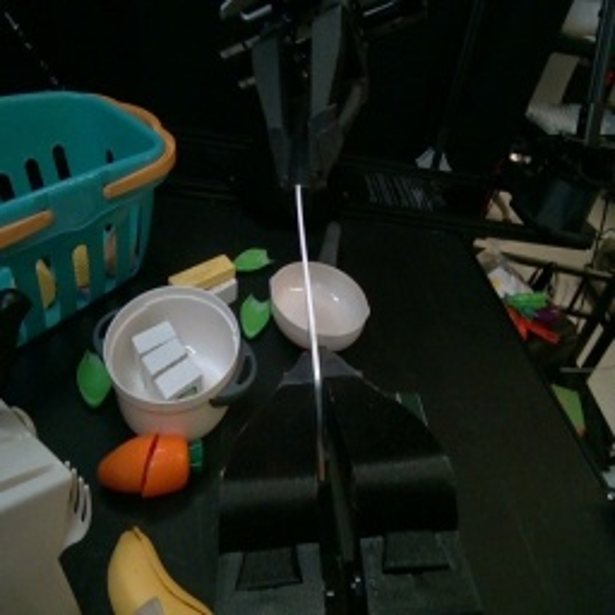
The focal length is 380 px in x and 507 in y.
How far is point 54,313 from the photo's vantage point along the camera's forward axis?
1.403 feet

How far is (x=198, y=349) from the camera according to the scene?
42.7 centimetres

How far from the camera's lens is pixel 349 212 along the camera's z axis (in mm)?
727
